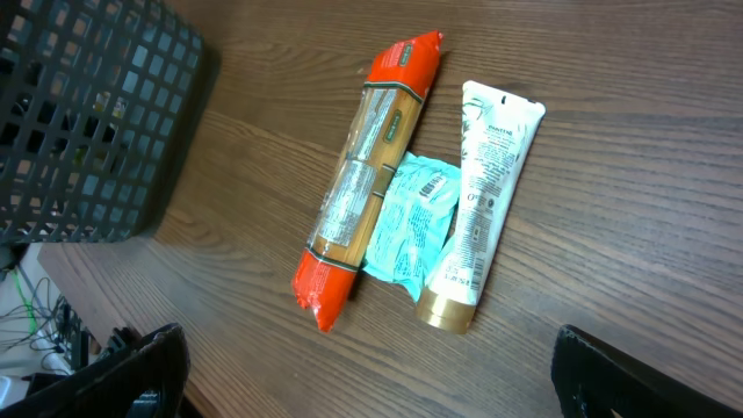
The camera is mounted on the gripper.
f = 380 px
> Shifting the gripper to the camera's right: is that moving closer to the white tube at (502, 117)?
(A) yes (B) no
A
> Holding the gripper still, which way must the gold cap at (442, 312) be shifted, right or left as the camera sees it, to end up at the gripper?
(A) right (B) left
B
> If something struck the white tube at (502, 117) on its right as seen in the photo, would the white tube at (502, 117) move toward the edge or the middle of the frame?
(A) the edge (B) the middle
B
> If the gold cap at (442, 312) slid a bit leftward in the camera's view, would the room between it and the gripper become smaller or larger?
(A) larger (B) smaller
B
